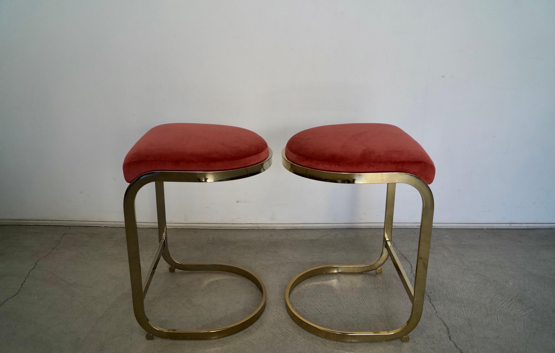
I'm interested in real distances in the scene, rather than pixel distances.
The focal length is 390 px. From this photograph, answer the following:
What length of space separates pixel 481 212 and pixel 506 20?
995 millimetres

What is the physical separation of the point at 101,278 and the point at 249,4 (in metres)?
1.40

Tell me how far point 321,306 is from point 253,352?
0.34 meters

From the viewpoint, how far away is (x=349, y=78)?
192 cm

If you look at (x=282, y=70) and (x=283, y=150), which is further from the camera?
(x=282, y=70)

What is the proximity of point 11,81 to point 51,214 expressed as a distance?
73 cm

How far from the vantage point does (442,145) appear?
6.68 feet

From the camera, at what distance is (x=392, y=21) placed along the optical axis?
1.85 m

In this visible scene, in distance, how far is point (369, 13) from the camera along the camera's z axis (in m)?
1.83

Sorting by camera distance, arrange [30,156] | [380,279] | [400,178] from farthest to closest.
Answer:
[30,156]
[380,279]
[400,178]

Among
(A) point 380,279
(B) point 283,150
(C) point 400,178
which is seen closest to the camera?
(C) point 400,178

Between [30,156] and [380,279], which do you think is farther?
[30,156]

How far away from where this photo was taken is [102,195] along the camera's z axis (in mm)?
2113

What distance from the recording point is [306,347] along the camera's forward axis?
1.29m

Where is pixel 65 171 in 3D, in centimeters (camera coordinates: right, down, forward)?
(-114, -3, 209)

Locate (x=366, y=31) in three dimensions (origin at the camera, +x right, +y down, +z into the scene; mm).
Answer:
(424, -691, 1851)

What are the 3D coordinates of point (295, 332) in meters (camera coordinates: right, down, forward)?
(0.06, 0.55, 1.36)

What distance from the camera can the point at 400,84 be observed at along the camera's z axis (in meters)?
1.93

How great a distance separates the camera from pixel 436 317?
144 centimetres

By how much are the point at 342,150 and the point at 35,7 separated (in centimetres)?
169

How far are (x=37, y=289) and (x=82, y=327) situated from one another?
37cm

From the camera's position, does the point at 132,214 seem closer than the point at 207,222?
Yes

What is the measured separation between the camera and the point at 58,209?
2.14m
